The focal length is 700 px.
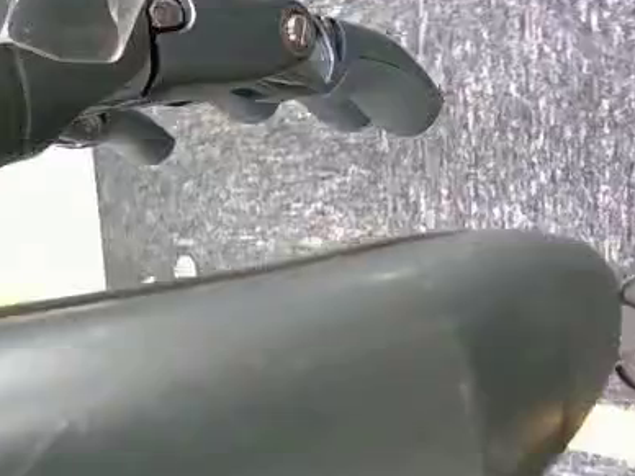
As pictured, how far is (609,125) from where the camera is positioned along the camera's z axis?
0.556 metres

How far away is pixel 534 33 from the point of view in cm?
58.9

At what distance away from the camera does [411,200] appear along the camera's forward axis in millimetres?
684

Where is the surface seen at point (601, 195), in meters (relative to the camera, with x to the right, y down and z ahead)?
(0.216, -0.031, 0.564)

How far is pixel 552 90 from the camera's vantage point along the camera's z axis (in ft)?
1.916

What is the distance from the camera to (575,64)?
568 millimetres

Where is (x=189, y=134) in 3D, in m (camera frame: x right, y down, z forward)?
(-0.165, -0.130, 0.894)

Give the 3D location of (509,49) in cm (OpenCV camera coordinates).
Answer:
(15.5, -15.2, 60.3)

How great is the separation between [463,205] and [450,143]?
57 millimetres

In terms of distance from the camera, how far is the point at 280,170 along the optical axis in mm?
792

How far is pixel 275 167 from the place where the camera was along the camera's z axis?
0.797 metres

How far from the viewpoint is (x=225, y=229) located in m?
0.869

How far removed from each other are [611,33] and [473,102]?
121mm

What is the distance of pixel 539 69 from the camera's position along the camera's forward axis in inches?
23.19

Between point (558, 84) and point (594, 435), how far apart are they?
0.935 feet
